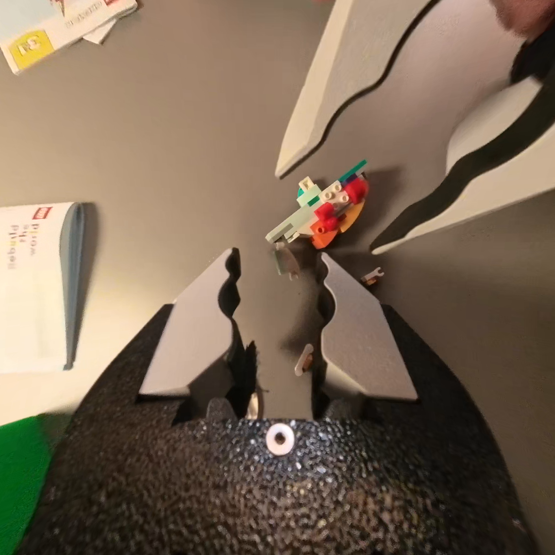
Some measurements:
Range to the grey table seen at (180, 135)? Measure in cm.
About 19.1 cm.
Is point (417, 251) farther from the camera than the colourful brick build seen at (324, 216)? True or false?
True.
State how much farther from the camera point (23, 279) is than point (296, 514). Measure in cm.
About 12.5 cm.
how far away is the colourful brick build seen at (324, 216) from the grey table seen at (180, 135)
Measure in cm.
About 14.3 cm.
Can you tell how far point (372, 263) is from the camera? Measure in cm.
About 16.6 cm.
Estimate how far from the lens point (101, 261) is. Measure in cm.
About 17.8 cm.
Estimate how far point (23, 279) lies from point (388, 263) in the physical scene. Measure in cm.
About 25.9 cm.
